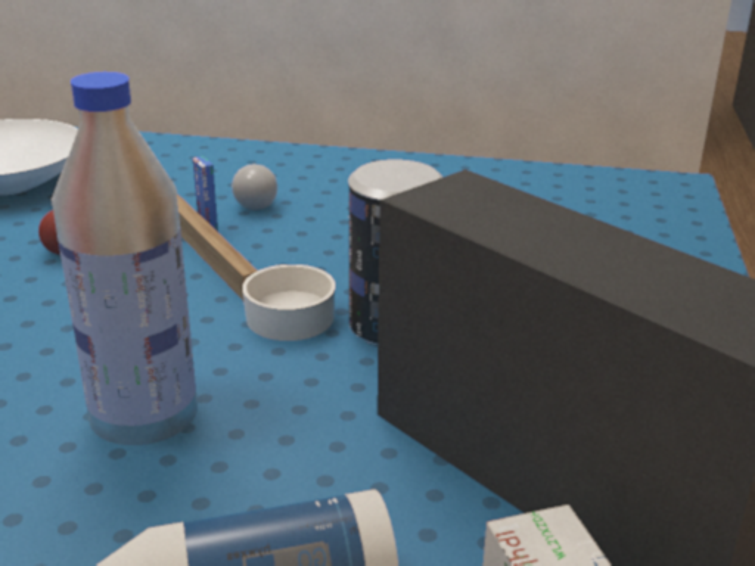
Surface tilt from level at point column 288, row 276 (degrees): 89
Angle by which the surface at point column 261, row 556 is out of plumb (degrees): 59
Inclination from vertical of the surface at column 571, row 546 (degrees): 90
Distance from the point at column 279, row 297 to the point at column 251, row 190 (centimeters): 16.6
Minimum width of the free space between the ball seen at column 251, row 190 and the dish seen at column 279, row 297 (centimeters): 15.3
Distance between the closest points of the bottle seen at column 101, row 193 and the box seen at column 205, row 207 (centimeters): 22.2
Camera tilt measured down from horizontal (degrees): 29
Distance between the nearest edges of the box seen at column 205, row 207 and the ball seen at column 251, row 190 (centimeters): 3.5
